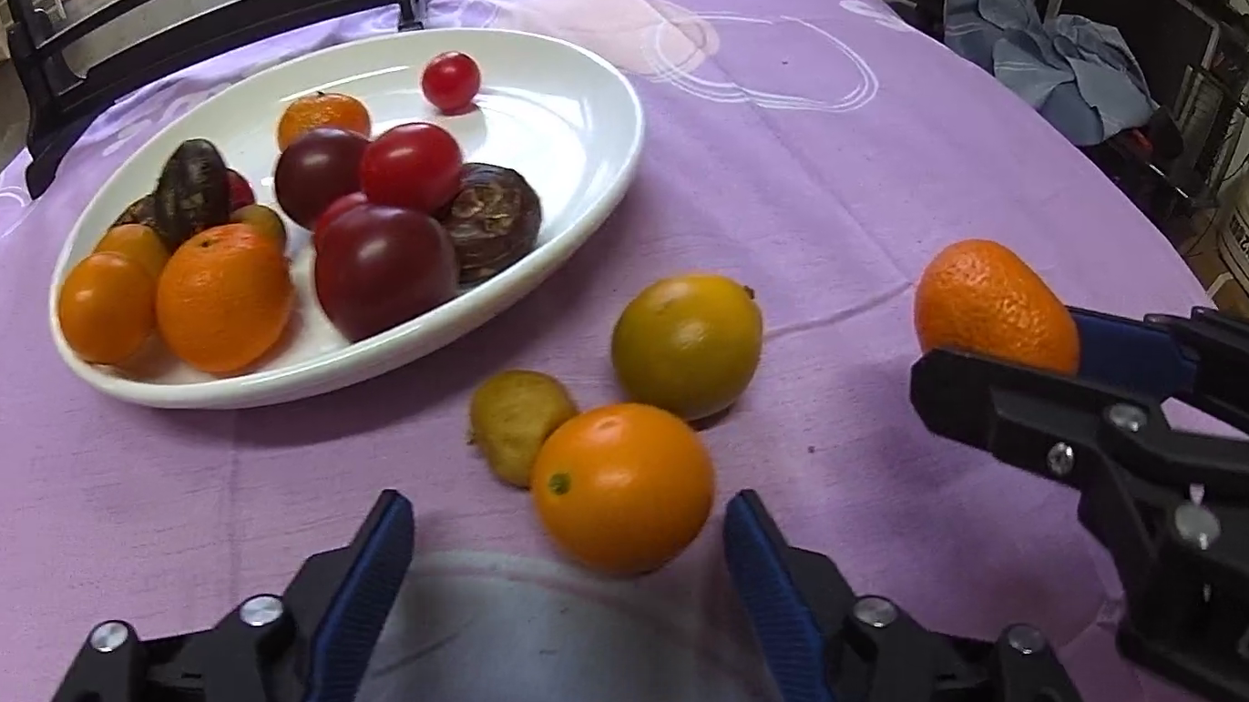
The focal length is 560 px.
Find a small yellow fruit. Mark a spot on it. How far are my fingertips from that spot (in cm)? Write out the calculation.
Where the fingertips would meet: pixel (565, 506), depth: about 13.1 cm
Small yellow fruit: pixel (689, 338), depth: about 13.0 cm
Forward = object depth - fingertip depth = 13.0 - 13.1 = -0.1 cm
Right of the fingertips: about 2.9 cm
Down from the fingertips: about -4.0 cm
Total distance = sqrt(forward^2 + right^2 + down^2) = sqrt((-0.1)^2 + 2.9^2 + (-4.0)^2) = 4.9 cm
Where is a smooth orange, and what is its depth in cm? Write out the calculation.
Location: (622, 485)
Opposite edges: (553, 538), (695, 435)
Span in the image = sqrt((695 - 553)^2 + (538 - 435)^2) = 175 px
Actual span: about 3.6 cm
Distance from the camera = focal length * actual span / span in the image = 560 * 3.6 / 175 = 11.5 cm
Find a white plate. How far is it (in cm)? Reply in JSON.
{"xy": [557, 116], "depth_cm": 23.6}
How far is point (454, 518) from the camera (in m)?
0.133
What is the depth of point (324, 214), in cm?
16.1
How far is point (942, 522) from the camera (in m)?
0.125
